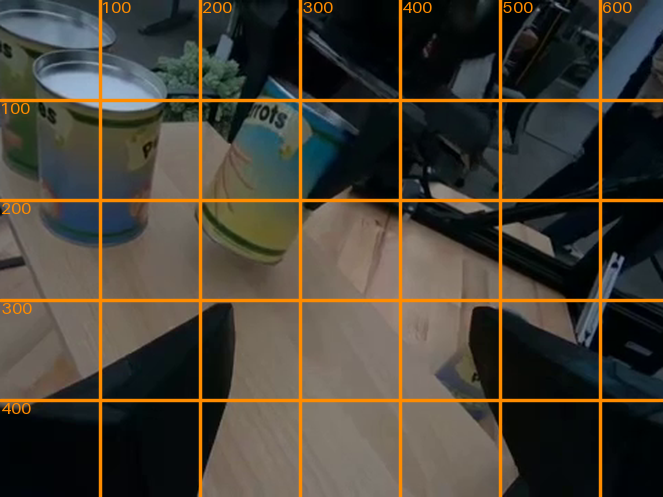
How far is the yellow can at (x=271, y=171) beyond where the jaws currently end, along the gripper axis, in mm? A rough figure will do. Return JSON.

{"result_mm": 166}

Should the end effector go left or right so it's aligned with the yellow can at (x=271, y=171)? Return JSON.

{"result": "left"}

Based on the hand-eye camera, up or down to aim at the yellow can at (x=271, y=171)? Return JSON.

{"result": "up"}

